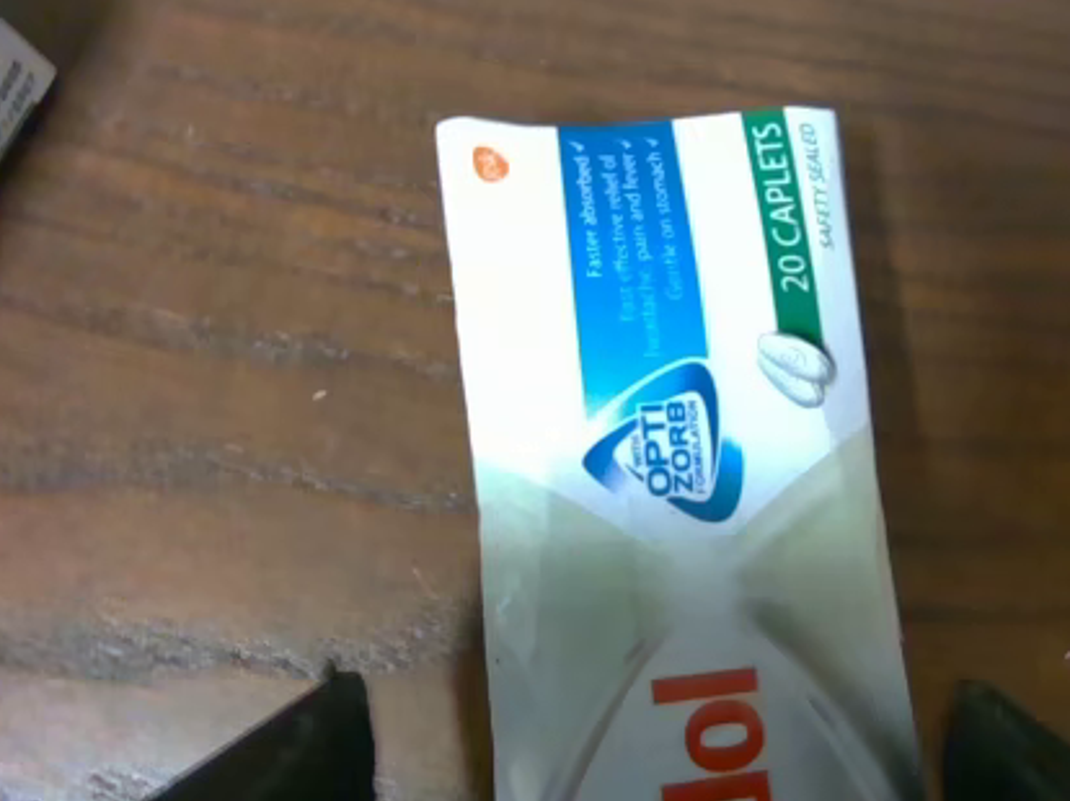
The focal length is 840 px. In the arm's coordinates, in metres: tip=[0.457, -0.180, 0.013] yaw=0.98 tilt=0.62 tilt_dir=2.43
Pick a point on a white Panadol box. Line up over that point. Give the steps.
White Panadol box: at (712, 781)
Going straight down, the gripper lands at: (655, 746)
Gap right in the picture: about 0.005 m
Gap up in the picture: about -0.002 m
Picture right, in the arm's axes = (cos(yaw), sin(yaw)) = (cos(0.98), sin(0.98)) = (0.557, 0.830)
Picture up, in the arm's axes = (-sin(yaw), cos(yaw)) = (-0.830, 0.557)
Move = gap right * picture right + gap up * picture up = 0.005 * (0.557, 0.830) + (-0.002) * (-0.830, 0.557) = (0.004, 0.003) m
Target = tip + move = (0.457, -0.180) + (0.004, 0.003) = (0.461, -0.177) m
Length of the move = sqrt(0.004^2 + 0.003^2) = 0.005 m
Already lined up (within 0.02 m)? 0.005 < 0.02, so yes
